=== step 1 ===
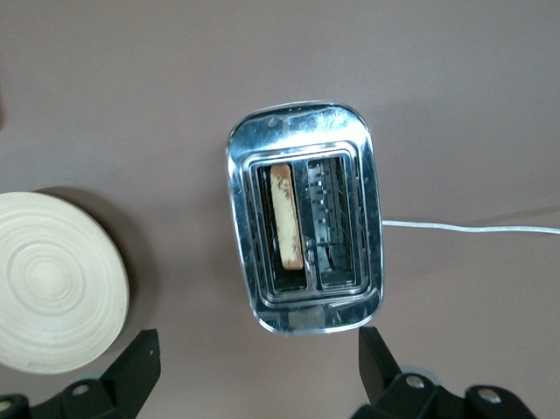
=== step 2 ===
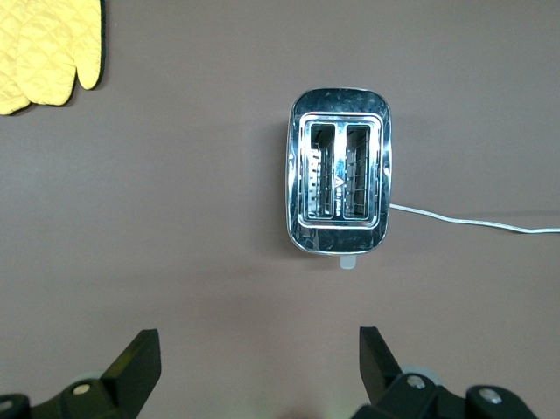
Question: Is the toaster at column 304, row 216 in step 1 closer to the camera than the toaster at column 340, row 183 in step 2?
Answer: yep

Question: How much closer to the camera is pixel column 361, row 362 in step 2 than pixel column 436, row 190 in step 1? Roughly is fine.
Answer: 0.37 metres

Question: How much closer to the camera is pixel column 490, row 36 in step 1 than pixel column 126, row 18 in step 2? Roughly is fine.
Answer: 0.20 metres

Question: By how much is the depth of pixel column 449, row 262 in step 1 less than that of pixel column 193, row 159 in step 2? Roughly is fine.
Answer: 0.14 metres

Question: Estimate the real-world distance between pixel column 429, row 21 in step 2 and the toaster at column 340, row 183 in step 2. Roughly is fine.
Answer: approx. 0.43 metres

